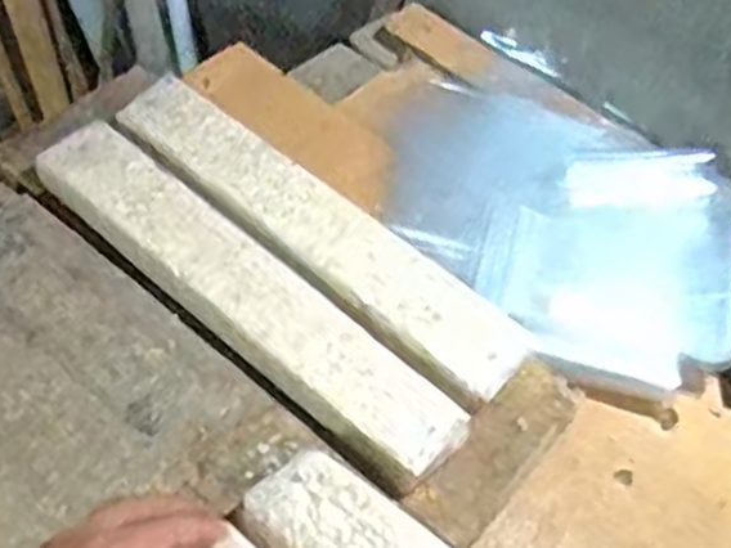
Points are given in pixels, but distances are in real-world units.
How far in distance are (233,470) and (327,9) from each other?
2.136 ft

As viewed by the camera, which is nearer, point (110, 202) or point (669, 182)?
point (110, 202)

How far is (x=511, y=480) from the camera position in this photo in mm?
622

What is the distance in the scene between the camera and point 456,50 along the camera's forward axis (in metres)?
0.941

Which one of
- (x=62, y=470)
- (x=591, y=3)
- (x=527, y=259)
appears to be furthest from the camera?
(x=591, y=3)

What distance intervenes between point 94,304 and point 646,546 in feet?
1.377

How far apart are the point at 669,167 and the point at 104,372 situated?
19.33 inches

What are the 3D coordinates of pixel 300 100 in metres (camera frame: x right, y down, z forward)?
(-0.061, -0.162, 0.844)

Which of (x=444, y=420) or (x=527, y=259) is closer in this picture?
(x=444, y=420)

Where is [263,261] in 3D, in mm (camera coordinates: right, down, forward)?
(-74, -9, 647)

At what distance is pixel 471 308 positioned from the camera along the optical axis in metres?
0.662

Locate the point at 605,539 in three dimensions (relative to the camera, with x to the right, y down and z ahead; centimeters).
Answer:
(16.4, 18.1, 62.7)

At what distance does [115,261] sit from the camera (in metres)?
0.647

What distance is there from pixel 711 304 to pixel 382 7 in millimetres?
474

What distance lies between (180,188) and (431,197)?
21.7 centimetres

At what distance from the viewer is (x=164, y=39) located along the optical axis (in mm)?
1243

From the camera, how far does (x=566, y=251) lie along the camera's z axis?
73.4 cm

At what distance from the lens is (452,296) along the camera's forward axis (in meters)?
0.664

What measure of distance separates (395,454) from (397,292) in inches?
4.87

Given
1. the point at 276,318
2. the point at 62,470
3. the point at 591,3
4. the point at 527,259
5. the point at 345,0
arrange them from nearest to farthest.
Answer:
the point at 62,470 < the point at 276,318 < the point at 527,259 < the point at 591,3 < the point at 345,0

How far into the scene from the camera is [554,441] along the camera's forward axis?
0.646 metres

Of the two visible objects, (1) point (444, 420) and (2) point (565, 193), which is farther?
(2) point (565, 193)

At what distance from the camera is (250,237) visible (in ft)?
2.174
